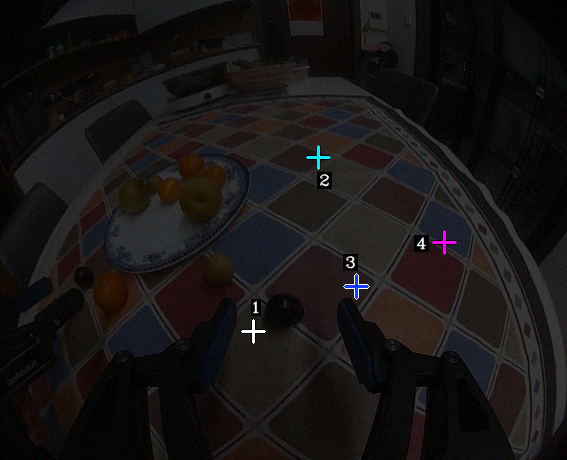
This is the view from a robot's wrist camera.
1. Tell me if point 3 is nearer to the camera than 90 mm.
Nope
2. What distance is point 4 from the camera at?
190 mm
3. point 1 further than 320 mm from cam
Nope
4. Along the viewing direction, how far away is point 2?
302 mm
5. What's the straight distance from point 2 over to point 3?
209 mm
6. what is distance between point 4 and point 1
208 mm
